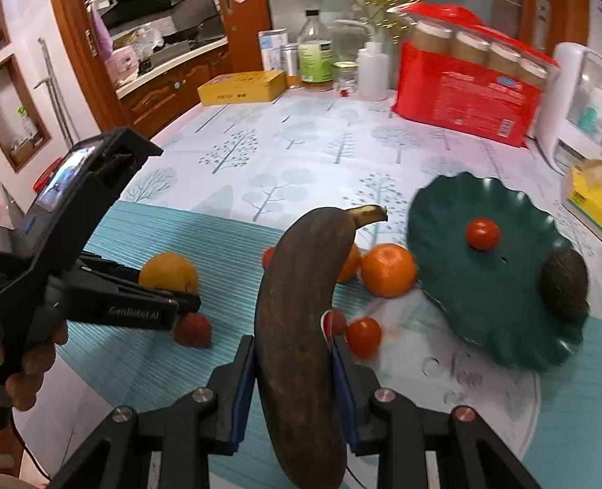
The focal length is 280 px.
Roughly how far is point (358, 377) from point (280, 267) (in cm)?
5.4

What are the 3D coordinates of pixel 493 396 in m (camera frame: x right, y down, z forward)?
(0.161, 0.119, 0.157)

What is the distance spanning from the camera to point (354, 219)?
0.15m

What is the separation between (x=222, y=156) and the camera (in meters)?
0.39

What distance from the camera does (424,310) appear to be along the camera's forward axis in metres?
0.21

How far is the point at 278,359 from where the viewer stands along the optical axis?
9.1cm

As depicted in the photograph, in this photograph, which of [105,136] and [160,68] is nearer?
[105,136]

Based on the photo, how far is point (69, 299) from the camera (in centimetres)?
9.3

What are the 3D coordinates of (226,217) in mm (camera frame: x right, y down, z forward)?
(-83, -31, 301)

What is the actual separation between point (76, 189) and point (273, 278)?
0.350 feet

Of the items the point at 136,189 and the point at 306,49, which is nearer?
the point at 136,189

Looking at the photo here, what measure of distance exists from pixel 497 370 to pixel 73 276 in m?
0.31

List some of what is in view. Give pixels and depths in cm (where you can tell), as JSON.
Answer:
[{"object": "green scalloped plate", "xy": [448, 214], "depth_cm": 27.3}, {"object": "red fruit", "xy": [192, 329], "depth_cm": 19.1}, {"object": "avocado", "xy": [565, 284]}, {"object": "dark overripe banana", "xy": [305, 322], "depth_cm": 9.7}, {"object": "cherry tomato", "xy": [483, 233], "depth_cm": 22.8}, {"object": "red package", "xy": [466, 94], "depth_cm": 35.2}]

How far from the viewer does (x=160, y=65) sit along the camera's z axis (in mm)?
1139

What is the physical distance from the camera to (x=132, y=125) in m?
1.08

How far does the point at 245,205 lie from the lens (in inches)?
12.27

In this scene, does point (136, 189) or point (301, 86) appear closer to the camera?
point (136, 189)

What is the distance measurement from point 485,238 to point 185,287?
28.5 centimetres
